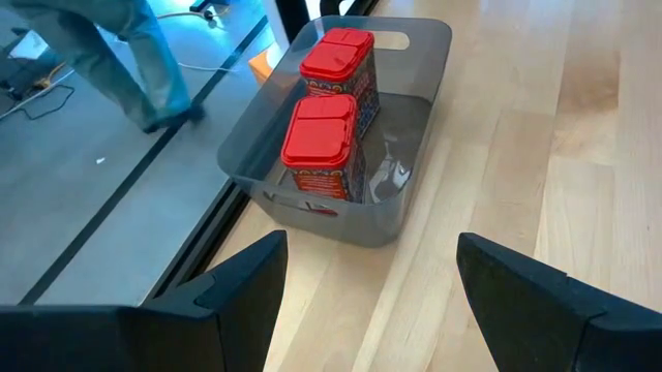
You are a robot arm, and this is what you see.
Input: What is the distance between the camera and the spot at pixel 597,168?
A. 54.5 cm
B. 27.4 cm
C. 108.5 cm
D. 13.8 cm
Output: B.
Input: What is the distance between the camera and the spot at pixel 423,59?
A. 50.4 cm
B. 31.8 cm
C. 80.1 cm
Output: B.
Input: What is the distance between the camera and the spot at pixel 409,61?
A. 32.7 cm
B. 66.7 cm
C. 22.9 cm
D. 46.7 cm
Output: A.
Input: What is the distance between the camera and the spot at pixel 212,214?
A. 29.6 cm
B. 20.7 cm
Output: A.
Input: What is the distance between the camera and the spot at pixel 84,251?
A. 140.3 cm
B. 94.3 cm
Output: A.
